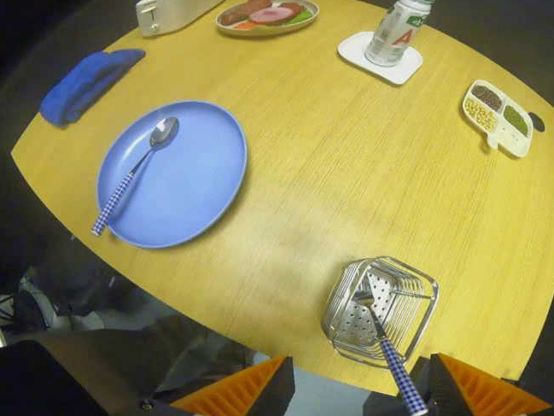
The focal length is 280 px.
Where in the image can you see a divided snack tray?
498,119

At what distance from the camera does the wooden table at 344,181 appear? In mm, please. Leave out the unit.
346

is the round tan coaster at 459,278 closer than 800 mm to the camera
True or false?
round tan coaster not visible

Can you tell how far the blue plate is from the camera? In mm, please. Leave out the unit.
347

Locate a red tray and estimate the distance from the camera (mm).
not in view

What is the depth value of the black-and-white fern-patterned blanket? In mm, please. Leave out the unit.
not in the image

What's the distance from my viewpoint to the white coaster? In mm, please. Leave out the unit.
408

Where along the depth axis is the point at 215,300, counting from the camera? In mm, please. Leave out the unit.
313

